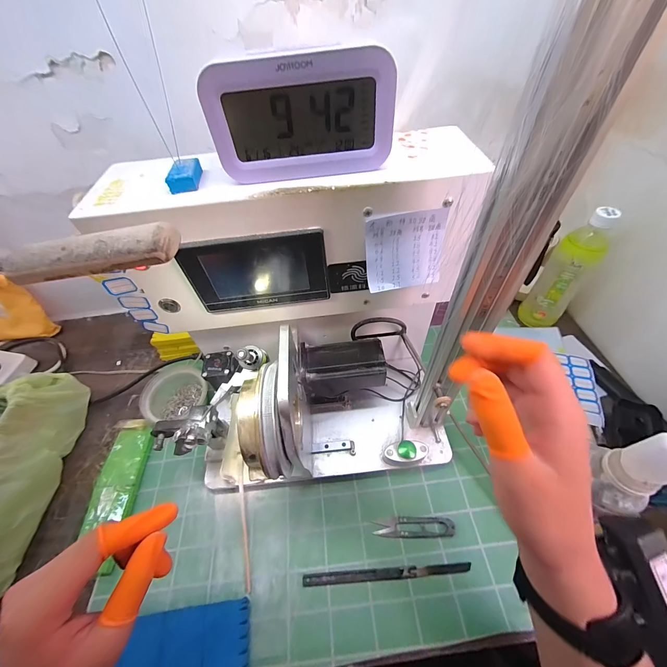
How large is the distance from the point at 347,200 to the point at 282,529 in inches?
15.75

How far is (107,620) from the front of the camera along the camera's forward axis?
19.4 centimetres

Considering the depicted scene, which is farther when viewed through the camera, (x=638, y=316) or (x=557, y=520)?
(x=638, y=316)

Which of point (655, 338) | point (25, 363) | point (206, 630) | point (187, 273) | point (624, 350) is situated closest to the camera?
point (187, 273)

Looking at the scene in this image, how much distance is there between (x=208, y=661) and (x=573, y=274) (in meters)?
0.669

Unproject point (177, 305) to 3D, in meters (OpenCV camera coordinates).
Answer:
(-0.169, -0.031, 0.320)

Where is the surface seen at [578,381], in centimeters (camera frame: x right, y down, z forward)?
(38.5, 7.5, 46.2)

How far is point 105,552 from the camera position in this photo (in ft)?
0.674

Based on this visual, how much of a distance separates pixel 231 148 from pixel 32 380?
0.484 meters

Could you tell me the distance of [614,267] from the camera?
47.8 centimetres

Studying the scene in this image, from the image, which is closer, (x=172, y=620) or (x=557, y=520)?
(x=557, y=520)

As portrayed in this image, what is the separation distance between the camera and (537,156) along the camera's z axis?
0.154m

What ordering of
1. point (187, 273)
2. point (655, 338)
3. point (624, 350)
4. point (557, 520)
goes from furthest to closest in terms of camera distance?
point (624, 350)
point (655, 338)
point (187, 273)
point (557, 520)

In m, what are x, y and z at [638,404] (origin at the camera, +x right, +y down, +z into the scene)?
(0.440, 0.102, 0.425)

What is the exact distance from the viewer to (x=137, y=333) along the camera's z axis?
602mm

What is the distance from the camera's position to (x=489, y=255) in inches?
7.61

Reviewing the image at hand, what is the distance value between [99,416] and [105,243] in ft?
1.588

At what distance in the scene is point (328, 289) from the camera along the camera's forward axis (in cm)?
31.4

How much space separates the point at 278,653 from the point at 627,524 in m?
0.356

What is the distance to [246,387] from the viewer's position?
11.87 inches

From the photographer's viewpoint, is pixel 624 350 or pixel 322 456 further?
pixel 624 350

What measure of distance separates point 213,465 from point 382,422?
0.827 ft

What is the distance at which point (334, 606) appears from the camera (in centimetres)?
33.7
